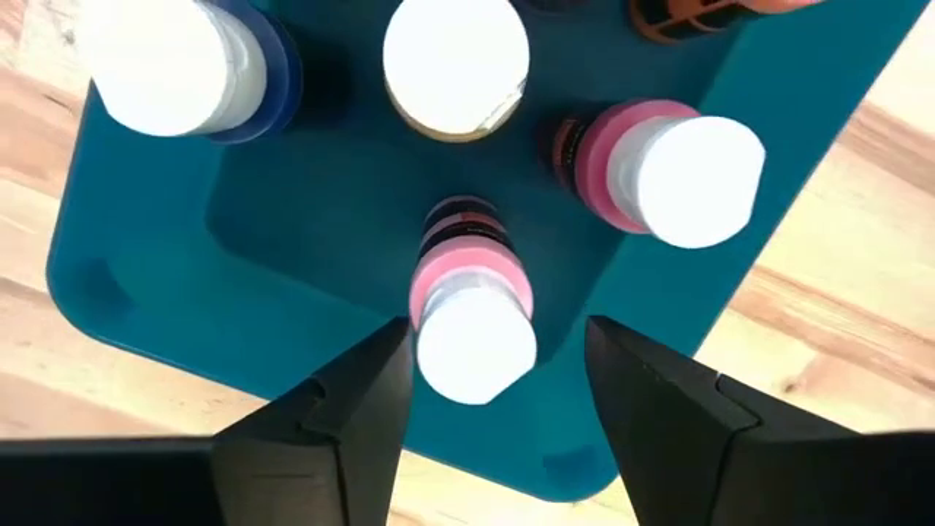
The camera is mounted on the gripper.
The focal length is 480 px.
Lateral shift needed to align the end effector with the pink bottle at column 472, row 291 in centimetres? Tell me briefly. 0.9 centimetres left.
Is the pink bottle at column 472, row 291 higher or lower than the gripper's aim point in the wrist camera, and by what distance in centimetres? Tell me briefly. Move 1.2 centimetres up.
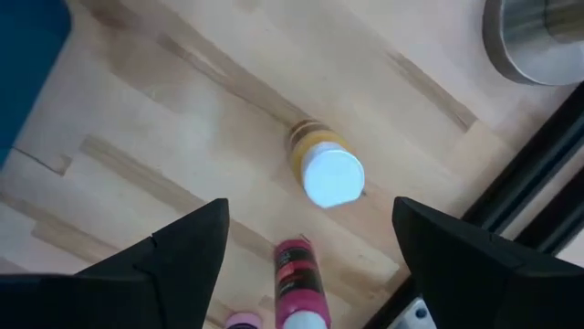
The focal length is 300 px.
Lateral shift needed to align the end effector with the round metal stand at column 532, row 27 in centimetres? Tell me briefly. 15.1 centimetres right.
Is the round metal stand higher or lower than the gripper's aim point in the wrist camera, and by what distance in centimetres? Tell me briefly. Move 7.0 centimetres up.
